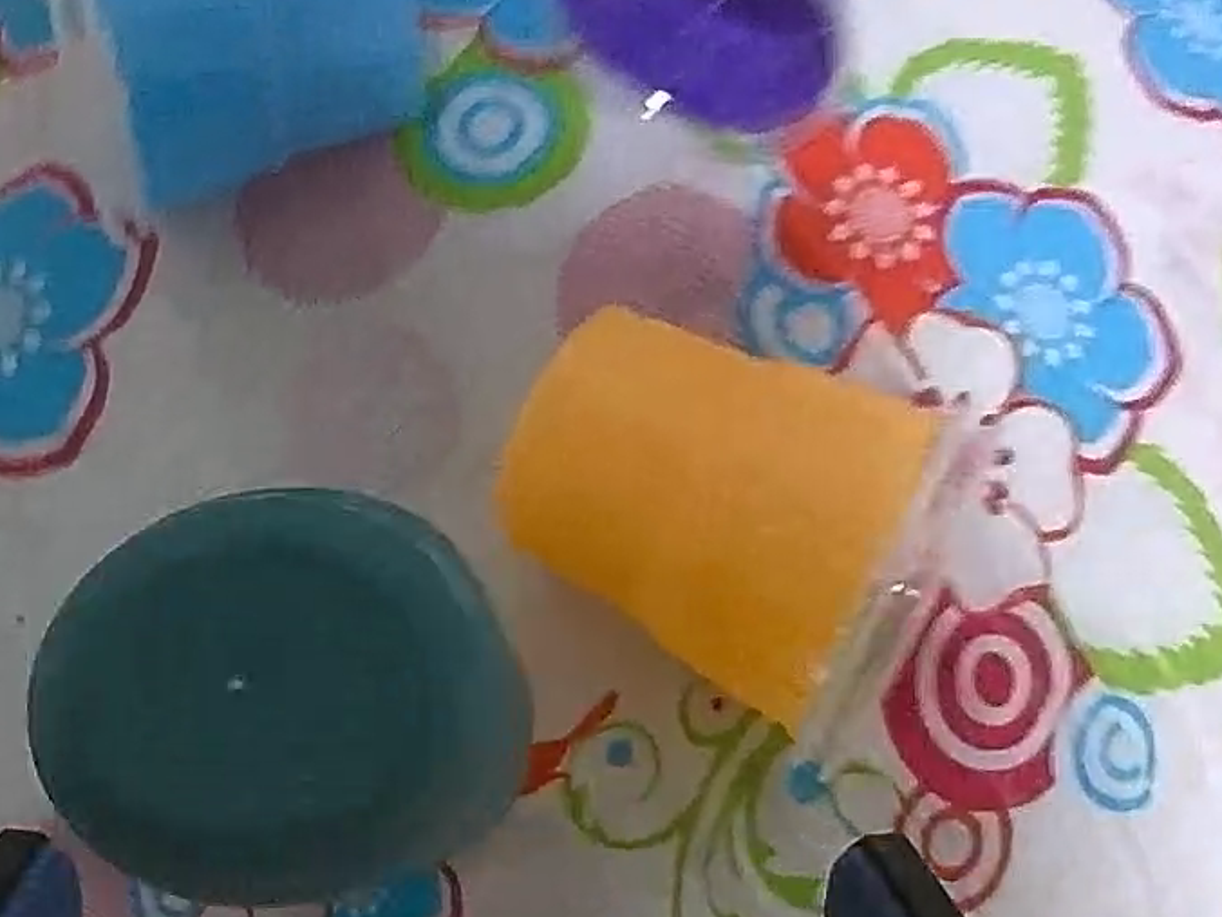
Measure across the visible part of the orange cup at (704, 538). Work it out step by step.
Actual size ≈ 5.6 cm
Endpoints: (655, 640), (788, 365)
Apparent size = √((788 − 655)² + (640 − 365)²) = 305 px
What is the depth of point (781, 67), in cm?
25.7
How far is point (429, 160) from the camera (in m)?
0.277
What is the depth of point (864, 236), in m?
0.262
